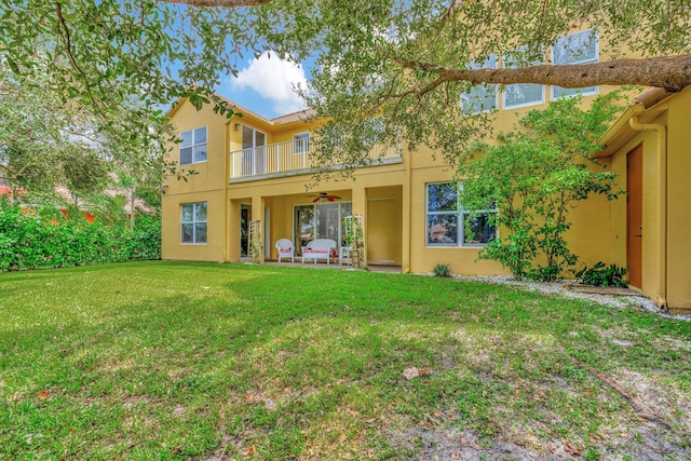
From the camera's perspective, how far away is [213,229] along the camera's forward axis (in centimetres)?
1355

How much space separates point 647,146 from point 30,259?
18021 millimetres

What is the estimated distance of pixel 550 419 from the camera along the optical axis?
7.39 feet

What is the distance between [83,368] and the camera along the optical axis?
126 inches

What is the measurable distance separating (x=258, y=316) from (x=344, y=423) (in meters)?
2.83

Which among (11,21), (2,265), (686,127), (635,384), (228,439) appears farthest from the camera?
(2,265)

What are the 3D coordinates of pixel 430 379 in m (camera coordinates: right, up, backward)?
(0.75, -1.32, -2.80)

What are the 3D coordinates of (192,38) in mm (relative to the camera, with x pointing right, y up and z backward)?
(-2357, 2965, -4867)

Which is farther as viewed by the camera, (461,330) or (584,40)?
(584,40)

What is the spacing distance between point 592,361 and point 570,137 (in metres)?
5.52

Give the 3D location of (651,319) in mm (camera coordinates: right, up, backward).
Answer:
(4210, -1218, -4340)

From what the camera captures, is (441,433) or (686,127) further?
(686,127)

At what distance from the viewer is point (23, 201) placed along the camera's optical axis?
1177 cm

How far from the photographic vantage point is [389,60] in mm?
5555

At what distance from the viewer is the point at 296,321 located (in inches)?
178

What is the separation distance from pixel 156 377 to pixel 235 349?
80cm

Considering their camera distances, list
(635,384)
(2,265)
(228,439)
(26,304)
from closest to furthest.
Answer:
(228,439) → (635,384) → (26,304) → (2,265)

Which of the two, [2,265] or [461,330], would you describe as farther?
[2,265]

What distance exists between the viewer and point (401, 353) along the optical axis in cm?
333

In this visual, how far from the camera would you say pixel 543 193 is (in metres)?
6.77

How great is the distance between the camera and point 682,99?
460 centimetres

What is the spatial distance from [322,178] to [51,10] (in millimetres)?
8183

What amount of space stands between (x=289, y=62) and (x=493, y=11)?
373cm
